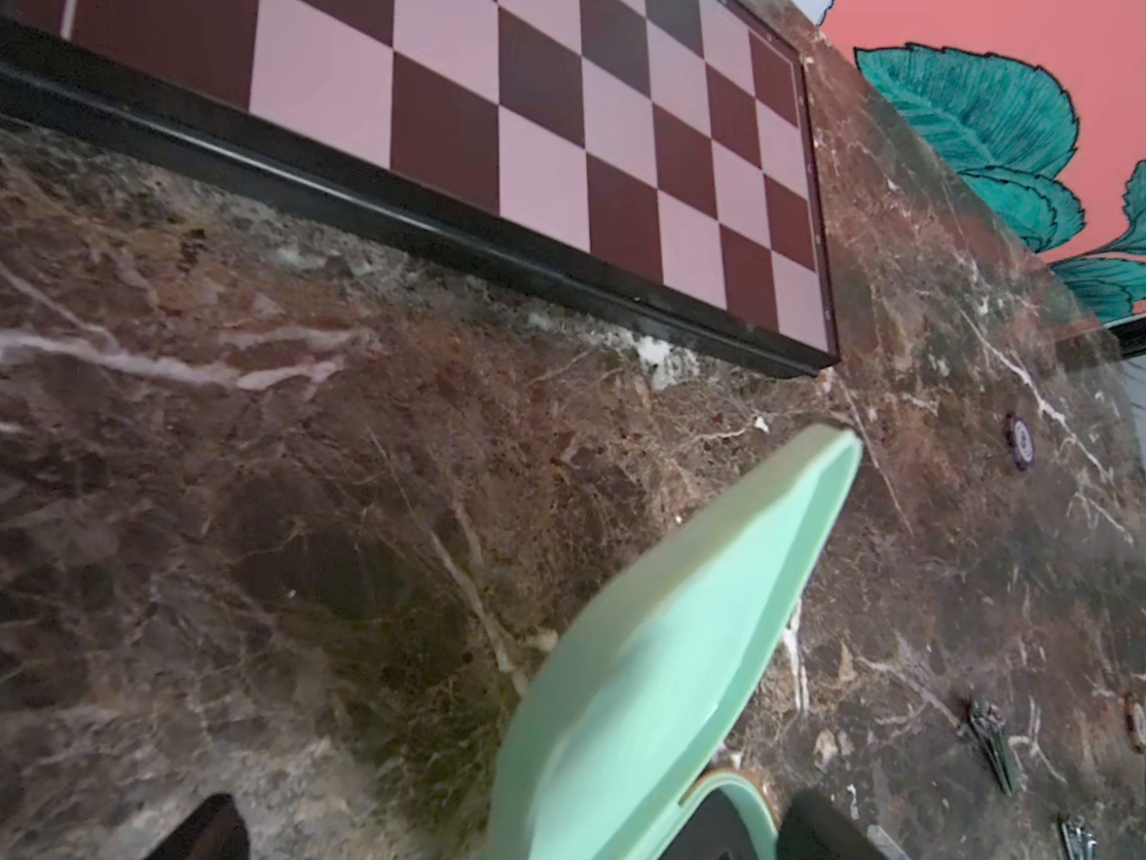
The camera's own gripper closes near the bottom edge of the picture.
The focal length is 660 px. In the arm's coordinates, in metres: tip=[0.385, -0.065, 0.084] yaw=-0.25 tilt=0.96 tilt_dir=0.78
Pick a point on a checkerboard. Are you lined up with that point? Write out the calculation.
Checkerboard: pixel (481, 35)
Spot straight below the gripper: (329, 773)
Gap right in the image ≈ 0.014 m
Gap up in the image ≈ 0.177 m
Image right, in the arm's axes = (cos(yaw), sin(yaw)) = (cos(-0.25), sin(-0.25)) = (0.969, -0.247)
Image up, in the arm's axes = (-sin(yaw), cos(yaw)) = (0.247, 0.969)
Move = gap right · image right + gap up · image up = 0.014 · (0.969, -0.247) + 0.177 · (0.247, 0.969) = (0.057, 0.168) m
New position = tip + move = (0.385, -0.065) + (0.057, 0.168) = (0.442, 0.103) m
Length of the move = √(0.057² + 0.168²) = 0.177 m
Lined up (within 0.02 m)? 0.177 ≥ 0.02, so no
